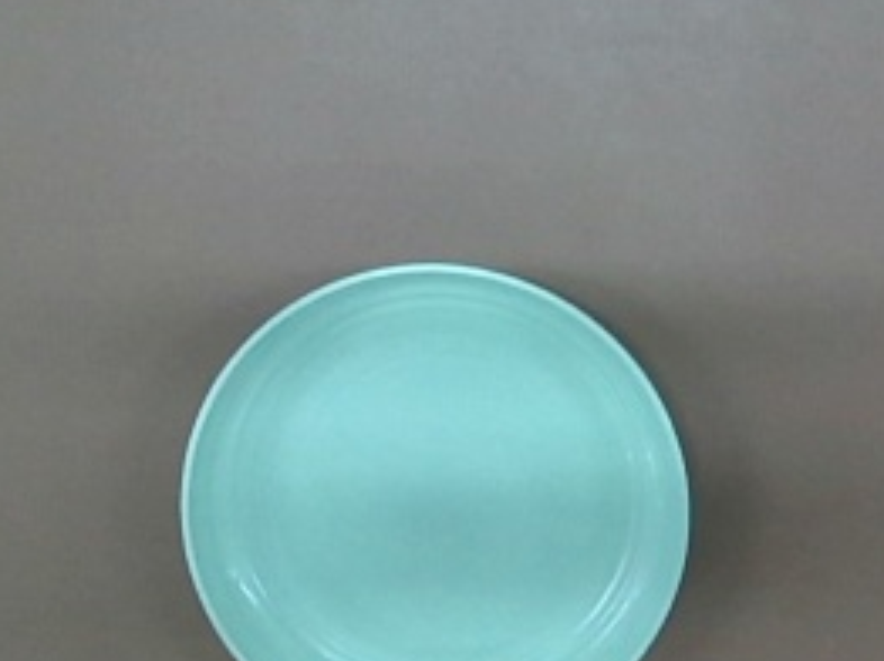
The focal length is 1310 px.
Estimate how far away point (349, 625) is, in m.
0.534
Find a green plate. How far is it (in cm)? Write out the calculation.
Pixel: (433, 470)
Edges: (183, 510), (686, 510)
Span in the image = 686 - 183 = 503 px
True span: about 19.6 cm
Depth = focal length * true span / span in the image = 1310 * 19.6 / 503 = 51.0 cm
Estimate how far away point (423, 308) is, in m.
0.512
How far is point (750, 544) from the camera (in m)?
0.535
